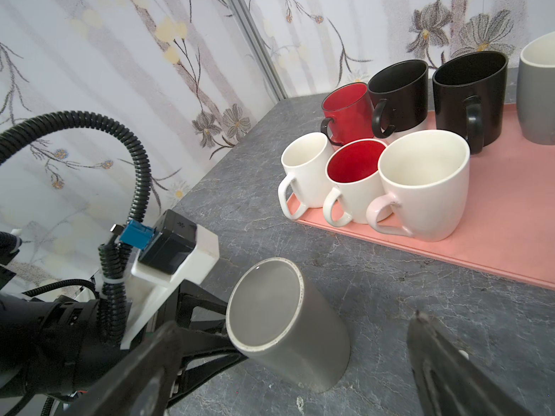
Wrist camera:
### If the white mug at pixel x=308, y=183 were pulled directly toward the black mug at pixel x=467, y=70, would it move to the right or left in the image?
Right.

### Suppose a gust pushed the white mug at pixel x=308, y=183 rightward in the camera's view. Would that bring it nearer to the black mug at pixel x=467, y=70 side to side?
Yes.

